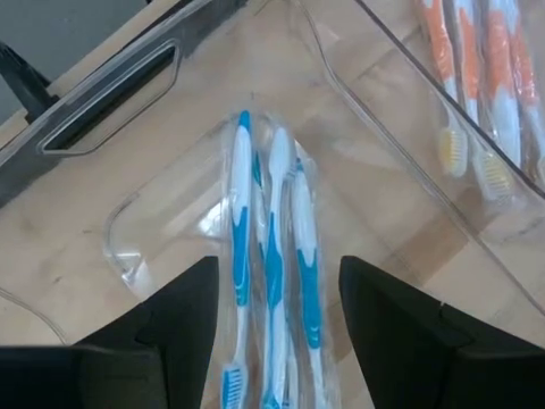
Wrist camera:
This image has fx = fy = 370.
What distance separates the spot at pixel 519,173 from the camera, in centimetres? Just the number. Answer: 24.9
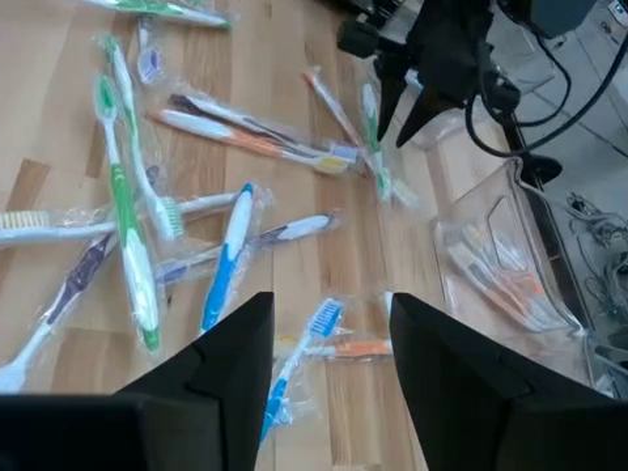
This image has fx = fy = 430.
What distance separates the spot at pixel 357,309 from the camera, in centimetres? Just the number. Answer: 35.8
